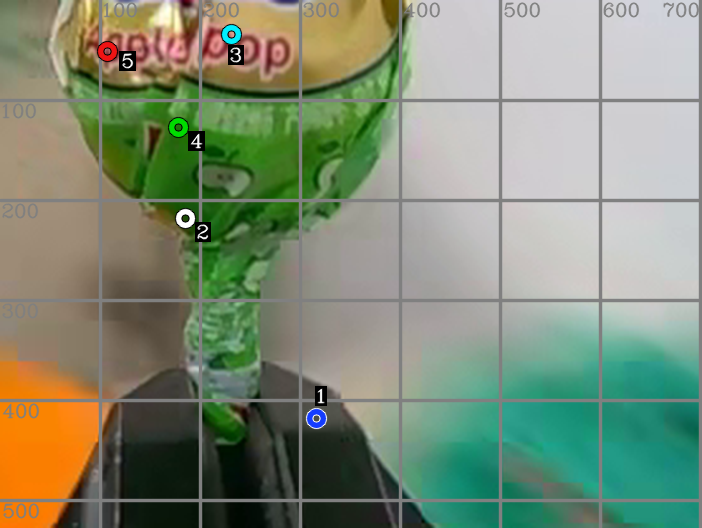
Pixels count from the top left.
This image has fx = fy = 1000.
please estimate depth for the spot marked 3 around 7.9cm
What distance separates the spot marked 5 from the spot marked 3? around 1.1cm
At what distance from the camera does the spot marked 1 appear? around 8.3cm
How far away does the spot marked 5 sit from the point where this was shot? around 8.1cm
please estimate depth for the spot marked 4 around 7.9cm
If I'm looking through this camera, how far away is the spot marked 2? around 8.1cm
